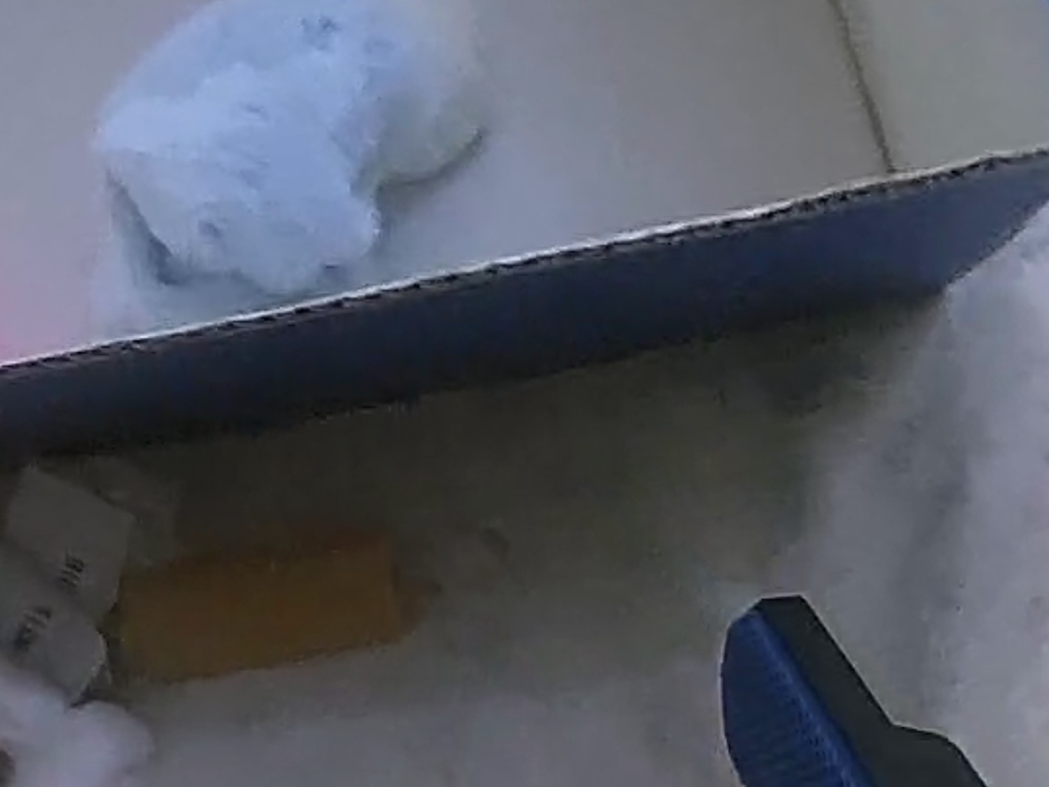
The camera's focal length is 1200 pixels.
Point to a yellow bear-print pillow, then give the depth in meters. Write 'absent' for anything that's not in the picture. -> absent
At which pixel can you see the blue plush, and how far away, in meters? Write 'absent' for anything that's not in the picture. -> column 292, row 142, 0.187 m
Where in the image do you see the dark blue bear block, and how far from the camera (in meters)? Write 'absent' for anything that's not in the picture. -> absent
